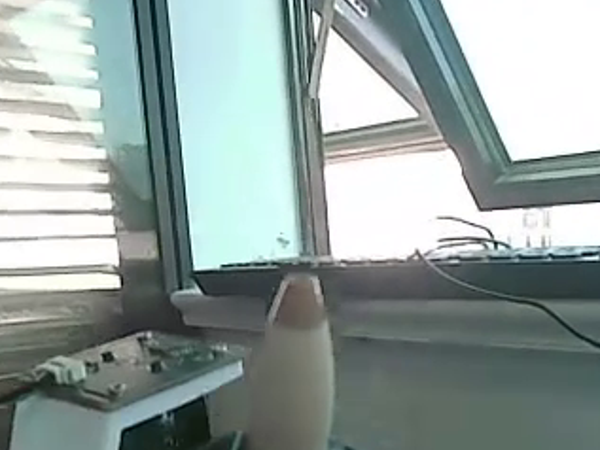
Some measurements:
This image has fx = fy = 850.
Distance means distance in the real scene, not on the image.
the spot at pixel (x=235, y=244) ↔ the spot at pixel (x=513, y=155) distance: 41.2 cm
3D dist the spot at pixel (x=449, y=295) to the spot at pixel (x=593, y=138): 50.0 cm
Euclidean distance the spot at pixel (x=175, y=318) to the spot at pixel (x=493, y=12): 40.9 cm
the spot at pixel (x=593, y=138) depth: 92.6 cm
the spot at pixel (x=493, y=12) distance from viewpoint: 81.1 cm
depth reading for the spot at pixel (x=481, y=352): 52.9 cm
